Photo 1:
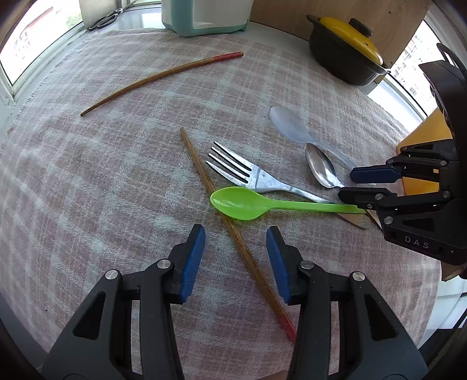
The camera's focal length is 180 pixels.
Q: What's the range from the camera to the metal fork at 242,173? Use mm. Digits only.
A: 144
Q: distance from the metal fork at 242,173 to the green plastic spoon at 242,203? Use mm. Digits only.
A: 28
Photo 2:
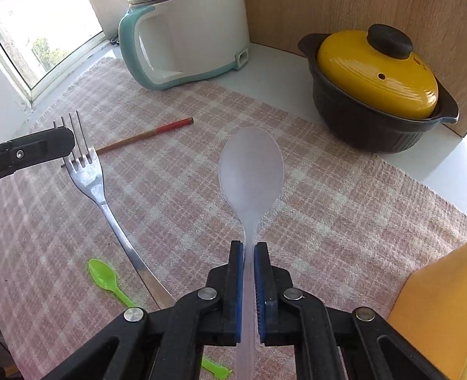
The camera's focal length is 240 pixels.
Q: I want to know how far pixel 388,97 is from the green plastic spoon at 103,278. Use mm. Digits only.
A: 320
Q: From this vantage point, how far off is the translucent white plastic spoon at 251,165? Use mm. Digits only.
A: 130
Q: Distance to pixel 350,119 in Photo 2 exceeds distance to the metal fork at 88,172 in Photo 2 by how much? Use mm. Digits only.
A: 60
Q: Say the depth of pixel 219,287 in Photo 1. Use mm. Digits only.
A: 113
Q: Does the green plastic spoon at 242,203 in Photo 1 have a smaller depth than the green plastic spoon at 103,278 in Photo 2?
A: yes
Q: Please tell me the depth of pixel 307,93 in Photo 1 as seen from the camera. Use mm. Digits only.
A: 201
